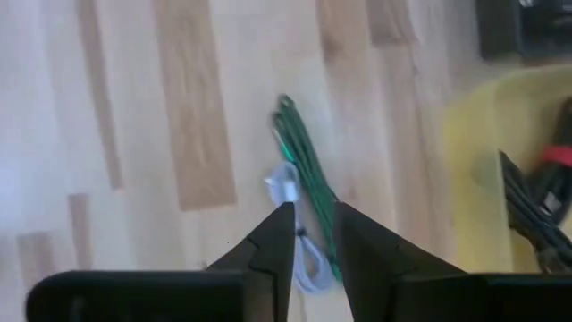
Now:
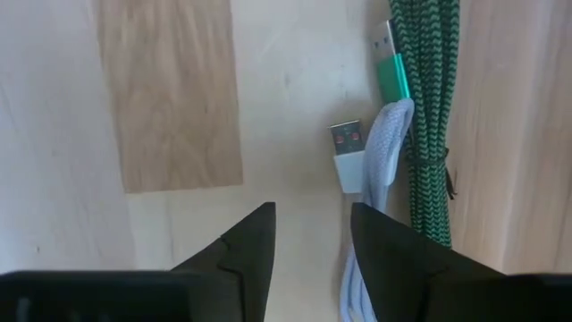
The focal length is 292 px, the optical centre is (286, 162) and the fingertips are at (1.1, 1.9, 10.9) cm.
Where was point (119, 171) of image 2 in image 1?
[177, 199]
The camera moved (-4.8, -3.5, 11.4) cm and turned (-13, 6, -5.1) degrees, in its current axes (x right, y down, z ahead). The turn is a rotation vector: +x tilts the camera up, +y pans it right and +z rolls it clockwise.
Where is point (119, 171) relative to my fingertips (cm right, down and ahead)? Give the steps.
In image 1: (177, 199)
Lens distortion: small
With the camera's turn undone = (177, 199) rotated by (13, -6, 5.1) degrees = (140, 121)
Disparity in y = 121 - 171 = -50 px
Pixels from centre = 121 - 162 = -41 px
Depth = (focal length * move down - pixels from centre * move ahead) / disparity = (292 * (-3.5) - (-41) * 11.4) / (-50) = (-1022 - (-467.4)) / (-50) = -554.6 / (-50) = 11.1 cm
Right of the camera = (x - centre x) * depth / focal length = (119 - 286) * 11.1 / 292 = -6.3 cm
Down from the camera = (y - centre y) * depth / focal length = (171 - 162) * 11.1 / 292 = 0.3 cm
From the fingertips = (right, down, depth) - fingertips = (-6.3, 0.3, 11.1) - (1.1, 1.9, 10.9) = (-7.4, -1.6, 0.2) cm
Would closing now pinch that exact spot? no
